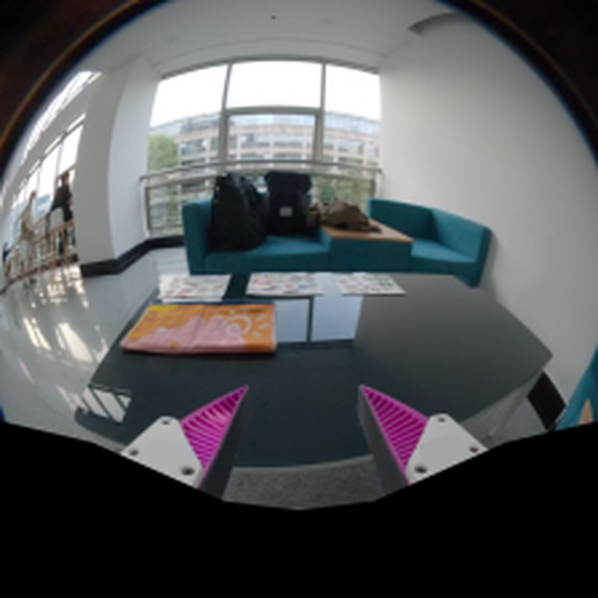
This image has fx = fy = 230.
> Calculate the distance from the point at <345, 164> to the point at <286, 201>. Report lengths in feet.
5.6 ft
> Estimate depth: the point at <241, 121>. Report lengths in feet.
7.1 ft
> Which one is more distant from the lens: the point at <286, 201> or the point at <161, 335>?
the point at <286, 201>
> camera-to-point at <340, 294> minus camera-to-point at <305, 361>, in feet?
0.7 ft
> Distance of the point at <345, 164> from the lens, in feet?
8.2 ft
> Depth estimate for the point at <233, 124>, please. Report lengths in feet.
7.1 ft
